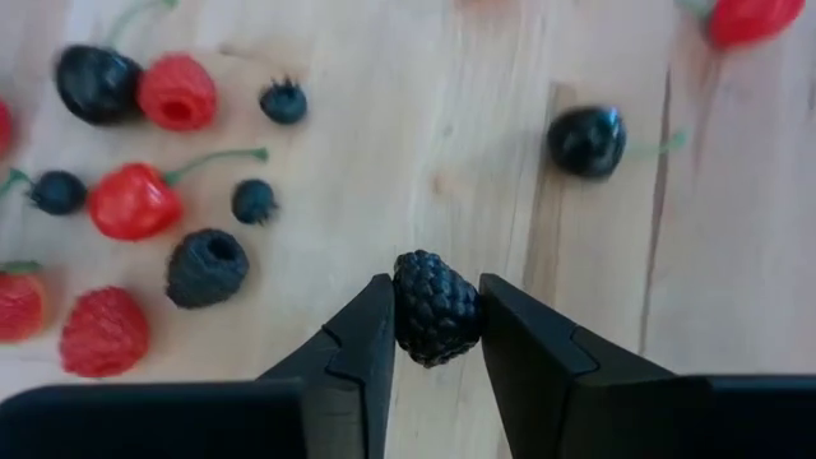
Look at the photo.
Tap the dark cherry at (588, 131) on its side farthest from the blackberry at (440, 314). Does it scoot left or right as the camera sees it?
Answer: left
If this camera image were flipped horizontally twice, which side of the dark cherry at (588, 131) would the blackberry be on: left or right?
Answer: left
In a y-up frame laid over the photo, is the y component of the offset vector from the dark cherry at (588, 131) toward the blackberry negative or positive?
Answer: negative
Cropping slivers off the image's upper edge, which object is lost sooner, the dark cherry at (588, 131) or the blackberry?
Answer: the dark cherry
